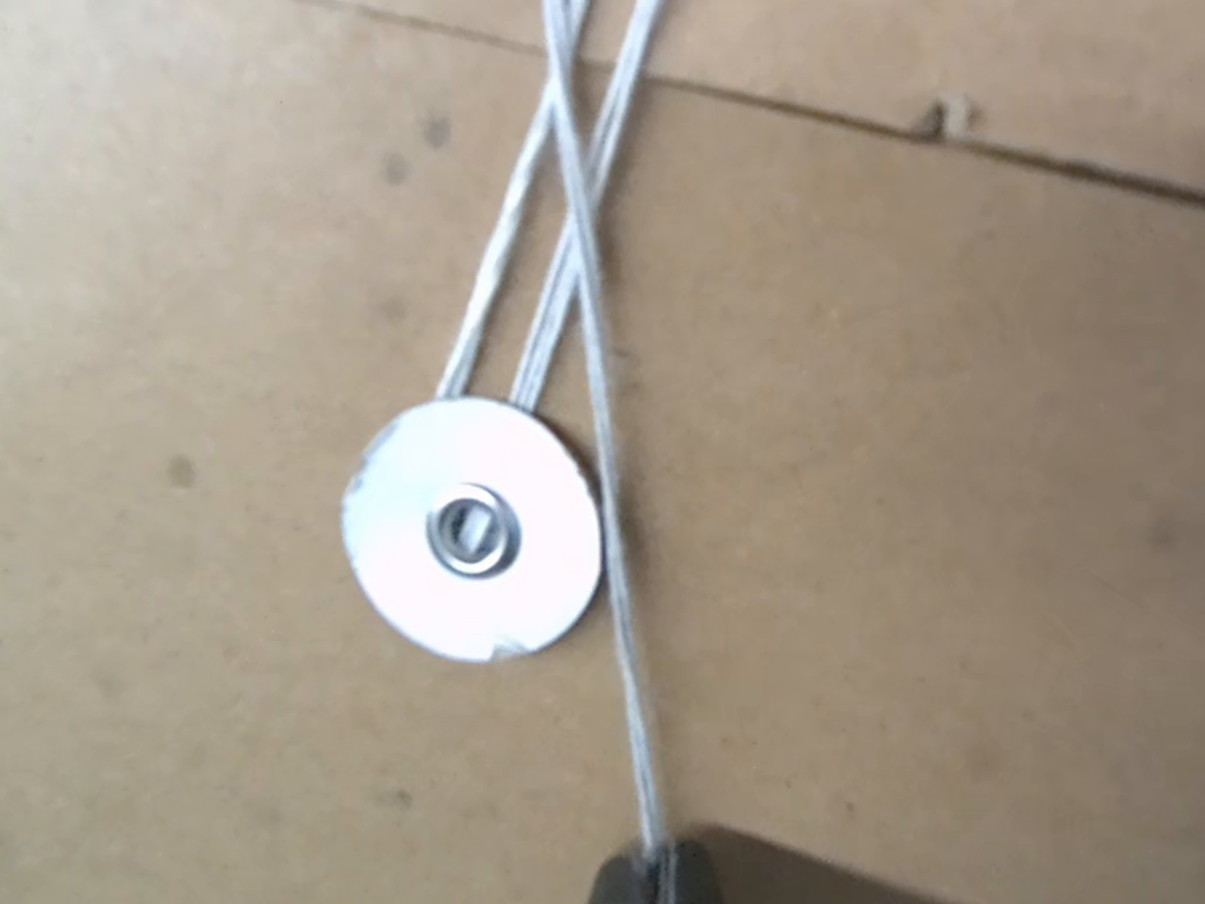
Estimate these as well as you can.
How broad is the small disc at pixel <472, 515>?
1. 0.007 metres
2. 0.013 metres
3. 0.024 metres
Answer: 3
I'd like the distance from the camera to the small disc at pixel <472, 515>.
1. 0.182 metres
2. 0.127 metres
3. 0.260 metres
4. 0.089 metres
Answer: 4
